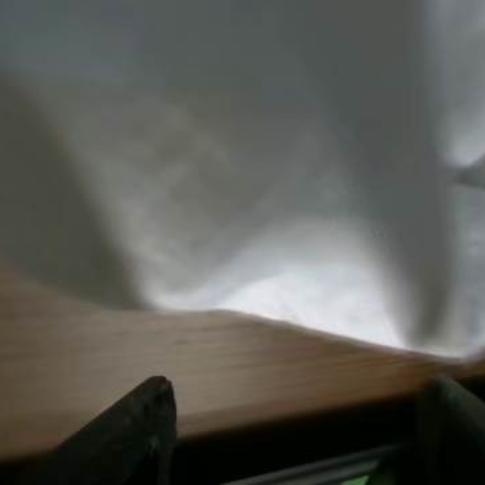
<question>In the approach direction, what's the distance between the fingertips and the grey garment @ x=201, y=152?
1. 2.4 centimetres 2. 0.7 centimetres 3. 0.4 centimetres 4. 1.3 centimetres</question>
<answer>1. 2.4 centimetres</answer>
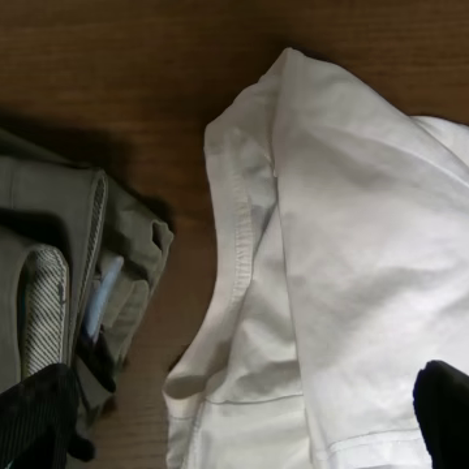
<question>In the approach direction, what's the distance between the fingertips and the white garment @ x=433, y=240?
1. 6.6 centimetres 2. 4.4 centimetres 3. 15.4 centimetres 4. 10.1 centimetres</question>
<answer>3. 15.4 centimetres</answer>
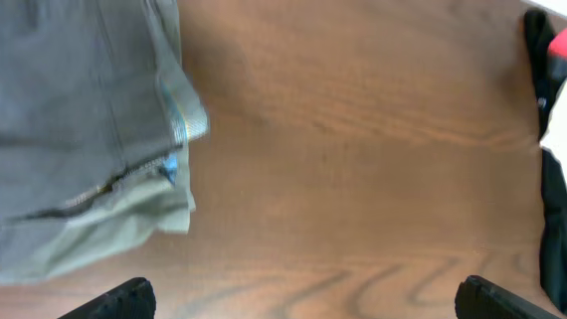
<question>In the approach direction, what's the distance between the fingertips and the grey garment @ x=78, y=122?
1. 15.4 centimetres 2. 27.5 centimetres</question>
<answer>1. 15.4 centimetres</answer>
